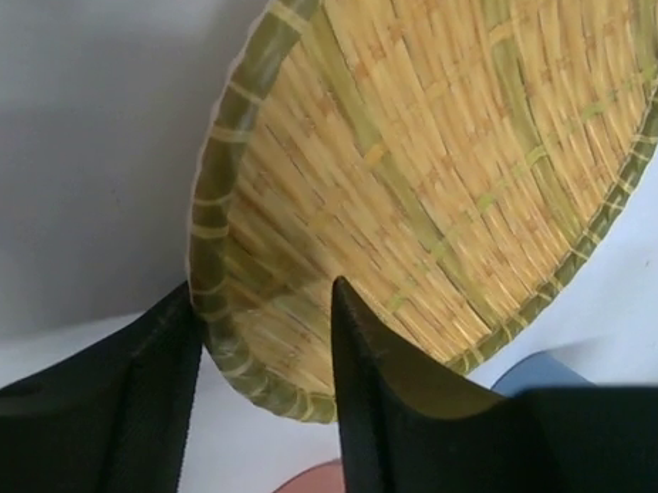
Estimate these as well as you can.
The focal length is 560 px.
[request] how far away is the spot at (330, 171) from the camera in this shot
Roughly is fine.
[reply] 137 millimetres
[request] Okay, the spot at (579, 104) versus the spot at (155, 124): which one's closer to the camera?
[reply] the spot at (155, 124)
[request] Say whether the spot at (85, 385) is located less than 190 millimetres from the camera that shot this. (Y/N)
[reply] Y
